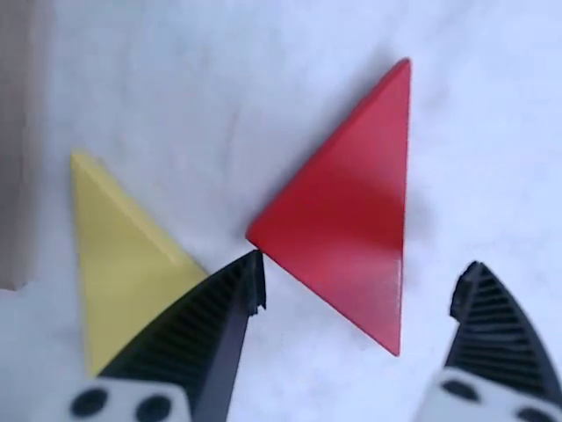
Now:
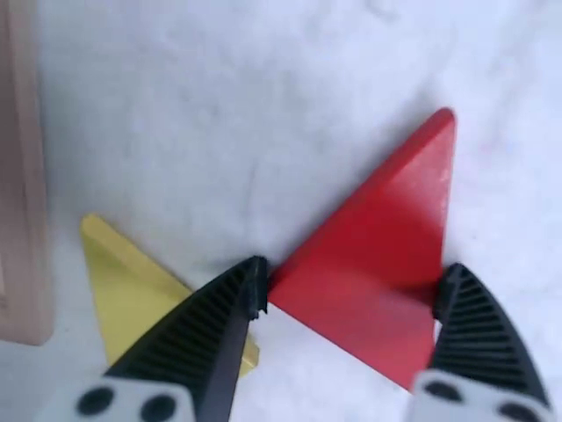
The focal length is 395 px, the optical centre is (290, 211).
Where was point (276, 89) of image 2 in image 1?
[260, 39]
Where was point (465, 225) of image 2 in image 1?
[424, 175]
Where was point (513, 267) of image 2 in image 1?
[469, 220]
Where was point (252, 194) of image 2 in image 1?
[235, 139]
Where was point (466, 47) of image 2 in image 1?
[416, 10]
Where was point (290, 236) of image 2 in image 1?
[267, 182]
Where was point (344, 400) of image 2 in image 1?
[316, 372]
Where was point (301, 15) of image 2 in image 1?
out of view
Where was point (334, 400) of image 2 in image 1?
[306, 372]
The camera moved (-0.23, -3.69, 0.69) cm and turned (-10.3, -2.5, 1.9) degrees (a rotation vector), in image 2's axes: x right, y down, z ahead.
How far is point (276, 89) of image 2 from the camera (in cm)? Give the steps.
In image 1: (260, 39)
Lens distortion: small
Without the rotation = (260, 39) rotated by (10.3, 2.5, -1.9) degrees = (268, -52)
Disparity in y = -52 − 89 = -141 px
Pixels from centre = -52 − 211 = -263 px
Depth = (focal length × move down − pixels from centre × move ahead) ÷ disparity = (395 × (-3.69) − (-263) × 0.69) ÷ (-141) = (-1457.55 − (-181.47)) ÷ (-141) = -1276.08 ÷ (-141) = 9.1 cm
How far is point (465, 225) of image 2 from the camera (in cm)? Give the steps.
In image 1: (424, 175)
Lens distortion: small
Without the rotation = (424, 175) rotated by (10.3, 2.5, -1.9) degrees = (446, 95)
Disparity in y = 95 − 225 = -130 px
Pixels from centre = 95 − 211 = -116 px
Depth = (focal length × move down − pixels from centre × move ahead) ÷ disparity = (395 × (-3.69) − (-116) × 0.69) ÷ (-130) = (-1457.55 − (-80.04)) ÷ (-130) = -1377.51 ÷ (-130) = 10.6 cm
